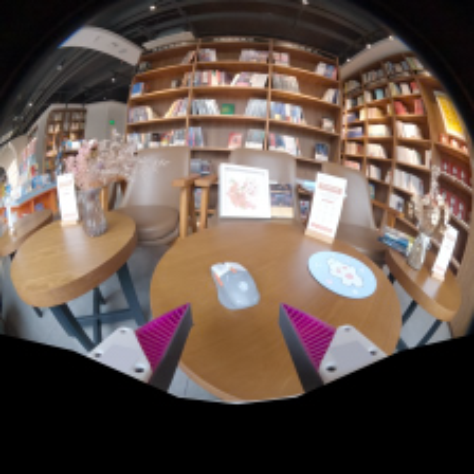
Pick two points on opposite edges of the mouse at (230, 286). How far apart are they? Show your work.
Physical span ≈ 6.2 cm
Endpoints: (218, 290), (253, 280)
Span in pixels = √((253 − 218)² + (290 − 280)²) = 36 px
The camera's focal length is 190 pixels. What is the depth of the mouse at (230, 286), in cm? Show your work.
Depth = focal length × physical span / span in pixels = 190 × 6.2 / 36 = 32.7 cm
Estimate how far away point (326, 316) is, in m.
0.282
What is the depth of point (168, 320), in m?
0.120
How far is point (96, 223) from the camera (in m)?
0.447
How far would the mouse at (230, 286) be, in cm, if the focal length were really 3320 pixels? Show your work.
Depth = focal length × physical span / span in pixels = 3320 × 6.2 / 36 = 571.8 cm
